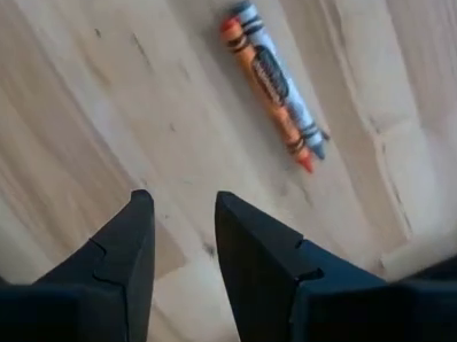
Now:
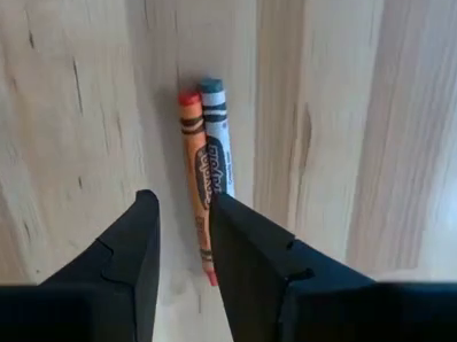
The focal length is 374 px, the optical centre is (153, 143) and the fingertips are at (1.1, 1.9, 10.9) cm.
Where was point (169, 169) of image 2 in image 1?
[233, 86]
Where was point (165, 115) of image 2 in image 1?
[215, 43]
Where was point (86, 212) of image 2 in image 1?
[184, 150]
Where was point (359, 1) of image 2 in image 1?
out of view
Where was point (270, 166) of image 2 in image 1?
[314, 53]
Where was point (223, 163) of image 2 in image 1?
[275, 63]
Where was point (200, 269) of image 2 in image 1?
[293, 164]
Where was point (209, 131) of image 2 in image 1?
[254, 41]
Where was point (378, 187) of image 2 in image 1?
[419, 41]
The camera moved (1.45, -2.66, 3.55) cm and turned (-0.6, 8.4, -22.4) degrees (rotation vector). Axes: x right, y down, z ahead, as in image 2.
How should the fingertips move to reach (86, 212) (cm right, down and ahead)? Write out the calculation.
Same point in image 1: (184, 150)
Lens distortion: small
Without the rotation = (184, 150) rotated by (0.6, -8.4, 22.4) degrees = (126, 147)
Parallax in y = 147 − 212 = -65 px
Pixels from centre = 147 − 143 = 4 px
Depth = (focal length × move down − pixels from centre × move ahead) / parallax = (374 × (-2.66) − 4 × 3.55) / (-65) = (-994.84 − 14.2) / (-65) = -1009.04 / (-65) = 15.5 cm
Right of the camera = (x − centre x) × depth / focal length = (86 − 153) × 15.5 / 374 = -2.8 cm
Down from the camera = (y − centre y) × depth / focal length = (212 − 143) × 15.5 / 374 = 2.9 cm
From the fingertips = (right, down, depth) − fingertips = (-2.8, 2.9, 15.5) − (1.1, 1.9, 10.9) = (-3.9, 1.0, 4.6) cm
Between the fingers? no
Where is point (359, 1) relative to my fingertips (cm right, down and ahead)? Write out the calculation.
Same point in image 1: out of view, so can't triangulate
Depth by eye ≈ 12.6 cm
Right of the camera = (x − centre x) × depth / focal length = (359 − 153) × 12.6 / 374 = 6.9 cm
Down from the camera = (y − centre y) × depth / focal length = (1 − 143) × 12.6 / 374 = -4.8 cm
From the fingertips = (right, down, depth) − fingertips = (6.9, -4.8, 12.6) − (1.1, 1.9, 10.9) = (5.8, -6.7, 1.7) cm
Between the fingers? no
